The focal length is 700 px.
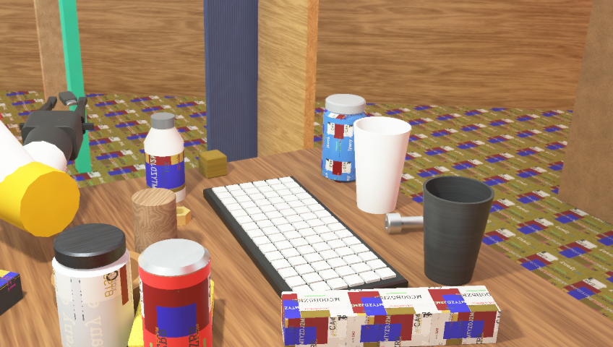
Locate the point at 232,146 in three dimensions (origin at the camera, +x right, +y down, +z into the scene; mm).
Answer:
(-290, -106, 2757)

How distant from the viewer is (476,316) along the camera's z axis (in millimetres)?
644

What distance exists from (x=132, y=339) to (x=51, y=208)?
212 millimetres

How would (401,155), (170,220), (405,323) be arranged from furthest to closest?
(401,155)
(170,220)
(405,323)

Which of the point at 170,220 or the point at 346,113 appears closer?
the point at 170,220

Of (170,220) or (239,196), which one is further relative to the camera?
(239,196)

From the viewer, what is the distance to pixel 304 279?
28.50 inches

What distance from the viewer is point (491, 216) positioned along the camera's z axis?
106.71 inches

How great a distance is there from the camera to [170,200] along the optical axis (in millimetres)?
743

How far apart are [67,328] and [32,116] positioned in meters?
0.356

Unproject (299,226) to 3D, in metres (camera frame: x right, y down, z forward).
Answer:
(-0.008, 0.063, 0.831)

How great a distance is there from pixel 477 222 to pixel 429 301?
4.39 inches

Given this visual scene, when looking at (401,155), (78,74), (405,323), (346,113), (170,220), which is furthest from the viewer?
(78,74)

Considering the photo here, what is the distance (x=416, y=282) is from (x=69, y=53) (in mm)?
2355

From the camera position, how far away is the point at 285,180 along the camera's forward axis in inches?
37.76

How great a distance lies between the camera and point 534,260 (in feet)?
7.866

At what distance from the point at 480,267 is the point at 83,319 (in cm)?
42.9

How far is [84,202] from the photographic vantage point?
914 millimetres

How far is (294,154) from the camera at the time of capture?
3.609ft

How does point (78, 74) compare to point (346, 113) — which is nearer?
point (346, 113)

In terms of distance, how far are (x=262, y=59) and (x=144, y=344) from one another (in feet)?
7.024

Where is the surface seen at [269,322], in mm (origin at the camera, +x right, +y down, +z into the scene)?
(-35, 143, 679)

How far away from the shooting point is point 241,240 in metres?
0.808
